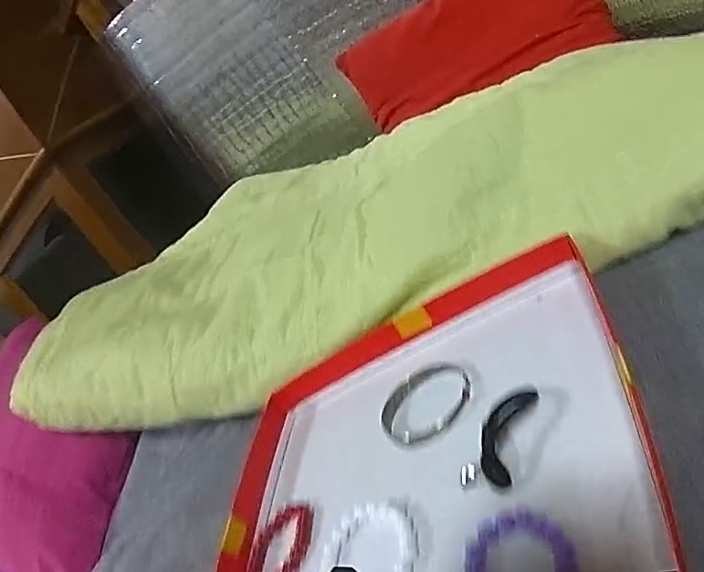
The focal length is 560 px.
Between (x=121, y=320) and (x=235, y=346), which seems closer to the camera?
(x=235, y=346)

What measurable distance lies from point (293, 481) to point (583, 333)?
0.741ft

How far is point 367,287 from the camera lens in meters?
0.44

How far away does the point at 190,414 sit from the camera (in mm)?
513

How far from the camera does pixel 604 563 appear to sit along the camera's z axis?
7.40 inches

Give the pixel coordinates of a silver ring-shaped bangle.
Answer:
(427, 406)

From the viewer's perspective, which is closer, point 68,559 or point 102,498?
point 68,559

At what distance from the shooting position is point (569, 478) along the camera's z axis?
0.23m

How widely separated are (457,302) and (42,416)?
1.634ft

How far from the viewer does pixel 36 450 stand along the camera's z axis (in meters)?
0.60

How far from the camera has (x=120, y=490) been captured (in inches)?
23.96

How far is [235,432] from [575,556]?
37.8 centimetres

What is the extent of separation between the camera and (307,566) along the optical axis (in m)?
0.30

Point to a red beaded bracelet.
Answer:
(278, 550)

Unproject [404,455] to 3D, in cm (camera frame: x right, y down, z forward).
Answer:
(3.1, 10.1, 32.4)

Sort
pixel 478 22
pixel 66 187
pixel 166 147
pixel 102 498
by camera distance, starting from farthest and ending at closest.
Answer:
pixel 166 147
pixel 66 187
pixel 478 22
pixel 102 498

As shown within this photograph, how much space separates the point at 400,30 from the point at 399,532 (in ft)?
2.61

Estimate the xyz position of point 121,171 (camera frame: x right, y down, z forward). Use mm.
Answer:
(-465, -247, 1048)

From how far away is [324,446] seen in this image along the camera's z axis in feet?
1.29

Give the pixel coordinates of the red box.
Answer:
(637, 418)
